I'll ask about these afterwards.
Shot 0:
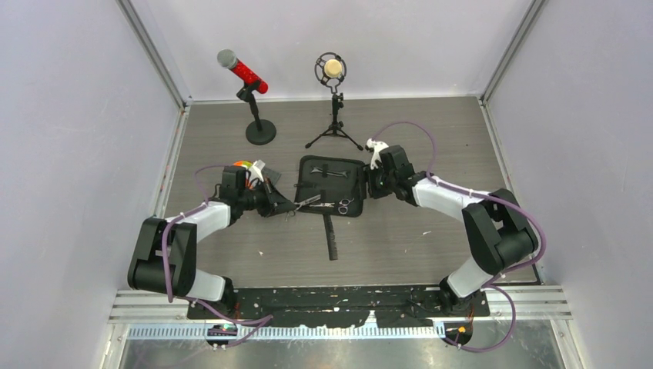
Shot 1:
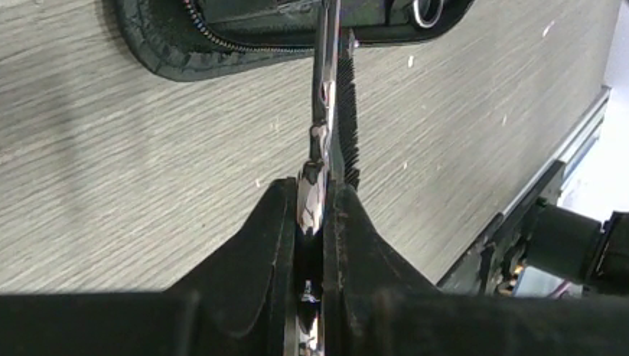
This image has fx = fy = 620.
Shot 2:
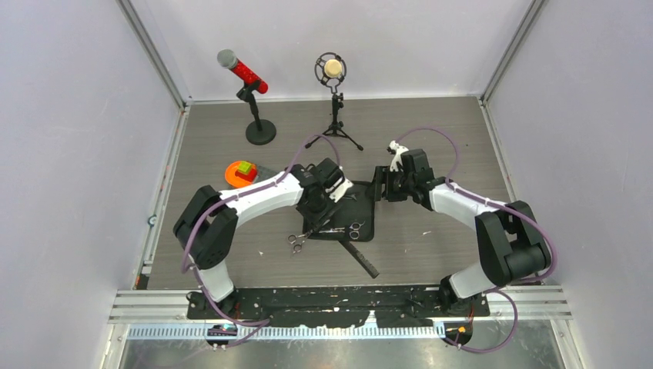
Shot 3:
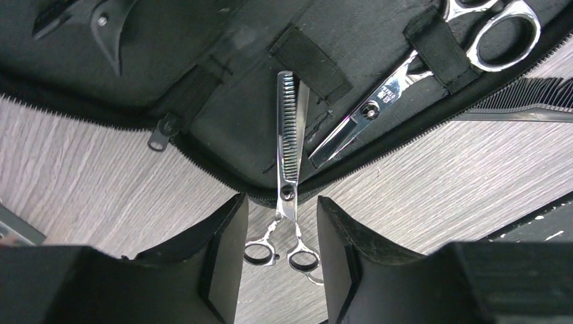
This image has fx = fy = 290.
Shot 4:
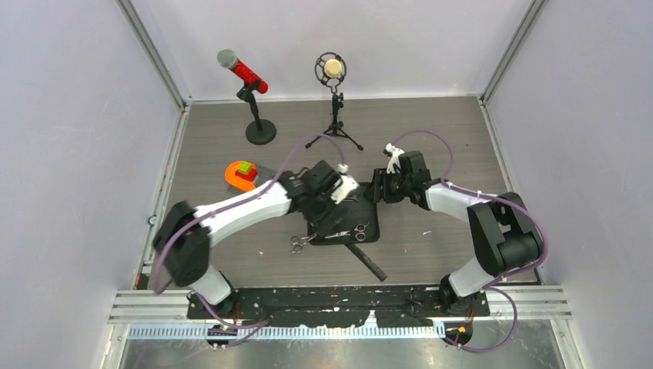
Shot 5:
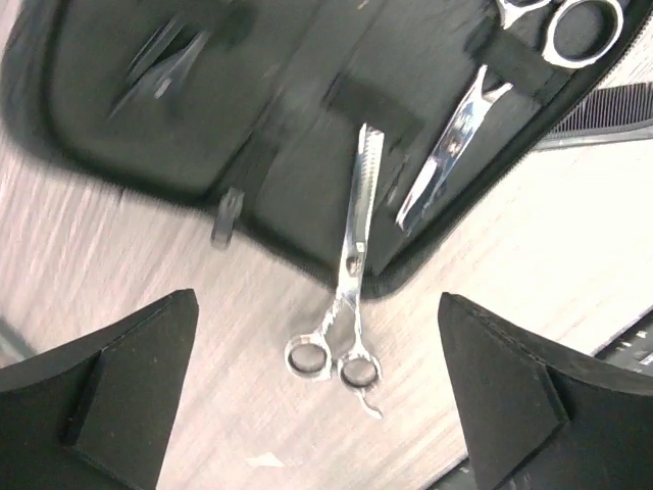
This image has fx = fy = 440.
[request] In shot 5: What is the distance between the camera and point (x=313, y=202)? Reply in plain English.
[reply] Seen from the camera, point (x=313, y=202) lies at a depth of 21.6 cm.
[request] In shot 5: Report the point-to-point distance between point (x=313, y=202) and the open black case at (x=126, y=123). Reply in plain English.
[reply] Point (x=313, y=202) and the open black case at (x=126, y=123) are 8.9 cm apart.
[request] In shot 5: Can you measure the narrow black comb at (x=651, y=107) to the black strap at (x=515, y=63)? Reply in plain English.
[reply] From the narrow black comb at (x=651, y=107) to the black strap at (x=515, y=63) it is 6.8 cm.
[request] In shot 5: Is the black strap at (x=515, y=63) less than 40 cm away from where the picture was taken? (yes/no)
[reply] yes
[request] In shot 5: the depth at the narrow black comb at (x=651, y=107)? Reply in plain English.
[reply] The depth at the narrow black comb at (x=651, y=107) is 19.1 cm.
